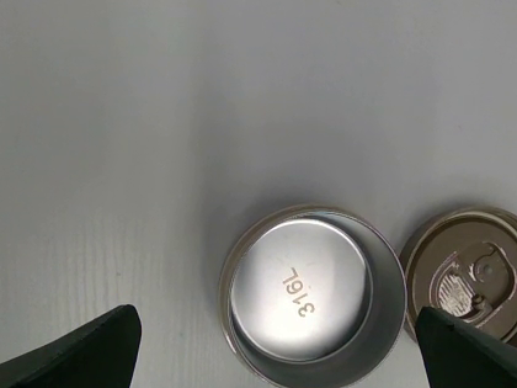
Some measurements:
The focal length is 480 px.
how far is the lid at column 475, row 265 in front of gripper along the direction its pointing
Answer in millimeters. Answer in JSON.
Answer:
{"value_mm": 140}
Sideways move to line up with the lid at column 475, row 265, please. Answer in millimeters. Answer in JSON. Count right as positive.
Answer:
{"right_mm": 138}
